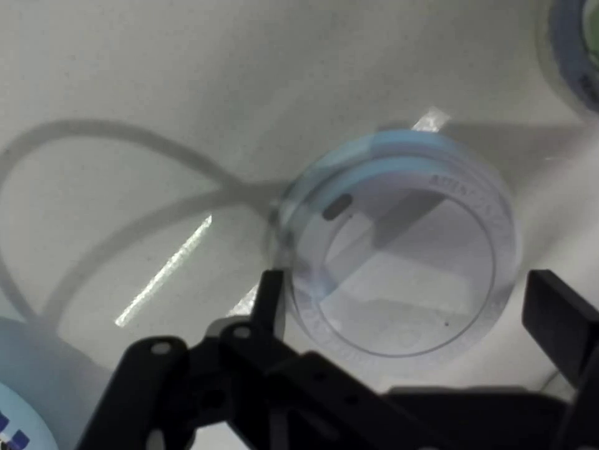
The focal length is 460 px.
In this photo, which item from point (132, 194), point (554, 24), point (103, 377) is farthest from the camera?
point (103, 377)

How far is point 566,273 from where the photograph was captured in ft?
0.561

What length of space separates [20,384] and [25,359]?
1.2cm

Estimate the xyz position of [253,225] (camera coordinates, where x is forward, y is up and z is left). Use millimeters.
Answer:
(163, 0, 16)

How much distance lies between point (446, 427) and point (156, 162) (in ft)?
0.390

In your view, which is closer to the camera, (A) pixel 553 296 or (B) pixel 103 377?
(A) pixel 553 296

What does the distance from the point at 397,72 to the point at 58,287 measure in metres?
0.140

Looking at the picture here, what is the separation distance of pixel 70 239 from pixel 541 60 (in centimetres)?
16.9

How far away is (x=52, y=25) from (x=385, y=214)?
11.8cm

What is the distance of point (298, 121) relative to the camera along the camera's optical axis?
151 mm

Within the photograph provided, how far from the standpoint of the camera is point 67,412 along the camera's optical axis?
0.189 m

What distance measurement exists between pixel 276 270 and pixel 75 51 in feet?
0.301

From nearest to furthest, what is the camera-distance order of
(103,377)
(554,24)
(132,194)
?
(554,24), (132,194), (103,377)

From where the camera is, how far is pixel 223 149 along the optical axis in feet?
0.504

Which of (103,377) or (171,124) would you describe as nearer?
(171,124)

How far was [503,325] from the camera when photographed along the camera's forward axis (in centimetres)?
17.9

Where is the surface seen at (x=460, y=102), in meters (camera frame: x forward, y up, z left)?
(0.149, 0.040, -0.053)

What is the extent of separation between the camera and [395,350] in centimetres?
17.4

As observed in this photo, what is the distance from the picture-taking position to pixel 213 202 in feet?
0.524

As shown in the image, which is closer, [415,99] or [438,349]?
[415,99]

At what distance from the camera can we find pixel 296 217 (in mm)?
158

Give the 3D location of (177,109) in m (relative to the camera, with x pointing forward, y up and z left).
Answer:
(0.149, 0.037, 0.039)

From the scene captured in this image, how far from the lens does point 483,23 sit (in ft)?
0.464
